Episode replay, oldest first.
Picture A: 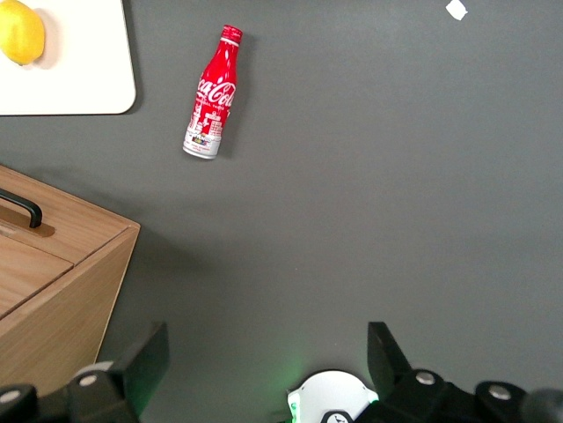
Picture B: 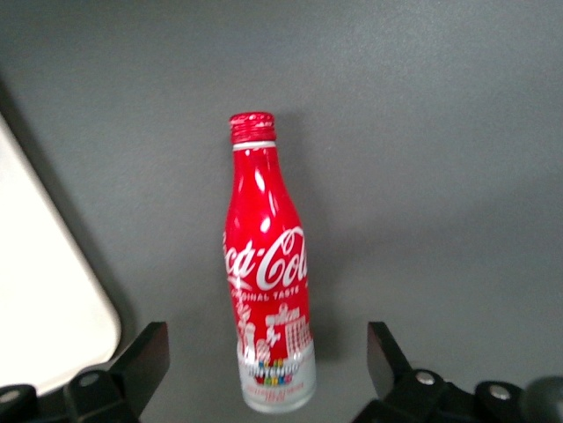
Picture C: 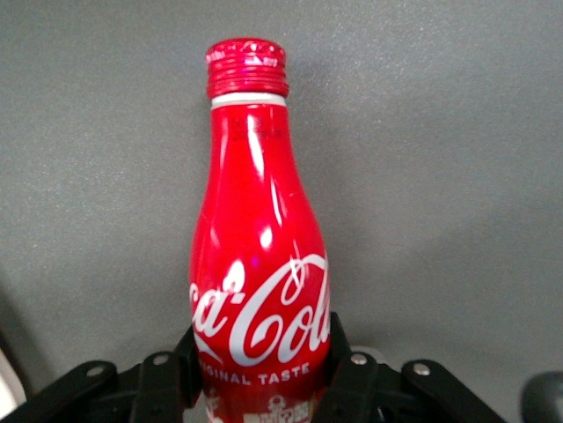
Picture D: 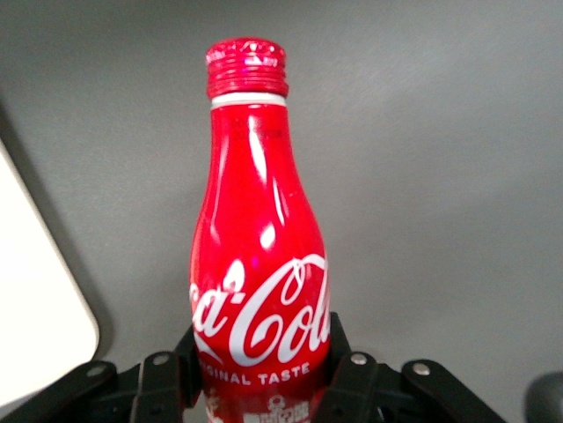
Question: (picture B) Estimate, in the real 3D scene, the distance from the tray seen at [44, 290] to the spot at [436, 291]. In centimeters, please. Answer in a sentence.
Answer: distance from the tray seen at [44, 290] to the spot at [436, 291] is roughly 29.6 centimetres

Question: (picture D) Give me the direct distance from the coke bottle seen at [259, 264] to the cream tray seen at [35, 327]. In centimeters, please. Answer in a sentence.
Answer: The vector from the coke bottle seen at [259, 264] to the cream tray seen at [35, 327] has a length of 27.5 centimetres.

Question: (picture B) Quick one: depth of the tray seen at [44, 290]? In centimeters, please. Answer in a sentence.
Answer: The tray seen at [44, 290] appears at a camera distance of 25.8 centimetres.

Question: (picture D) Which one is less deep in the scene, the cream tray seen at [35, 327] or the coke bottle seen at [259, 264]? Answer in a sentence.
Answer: Between the cream tray seen at [35, 327] and the coke bottle seen at [259, 264], the lens is nearest to the coke bottle.

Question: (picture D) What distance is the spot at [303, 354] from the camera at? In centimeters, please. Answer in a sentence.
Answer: Looking through the camera, the spot at [303, 354] is about 11.1 centimetres away.

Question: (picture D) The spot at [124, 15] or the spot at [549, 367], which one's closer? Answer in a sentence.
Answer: From the camera's viewpoint, the closer of the spot at [549, 367] and the spot at [124, 15] is the spot at [124, 15].

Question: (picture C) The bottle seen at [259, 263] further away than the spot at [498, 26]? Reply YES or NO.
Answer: NO

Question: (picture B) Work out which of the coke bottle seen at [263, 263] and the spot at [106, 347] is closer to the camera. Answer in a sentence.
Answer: Of the coke bottle seen at [263, 263] and the spot at [106, 347], the lower depth value goes to the coke bottle seen at [263, 263].

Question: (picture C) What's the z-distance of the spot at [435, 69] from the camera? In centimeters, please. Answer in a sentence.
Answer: The distance from the camera to the spot at [435, 69] is 14.5 centimetres.

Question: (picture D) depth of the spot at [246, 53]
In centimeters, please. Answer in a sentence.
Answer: The camera is separated from the spot at [246, 53] by 10.6 centimetres.

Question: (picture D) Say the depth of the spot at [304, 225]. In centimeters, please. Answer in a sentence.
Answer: The estimated depth of the spot at [304, 225] from the camera is 11.2 centimetres.

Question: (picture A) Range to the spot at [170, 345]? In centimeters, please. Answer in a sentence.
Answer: The spot at [170, 345] has a depth from the camera of 68.0 centimetres.

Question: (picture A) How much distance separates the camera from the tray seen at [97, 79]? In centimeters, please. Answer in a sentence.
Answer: Relative to the camera, the tray seen at [97, 79] sits at a depth of 51.8 centimetres.

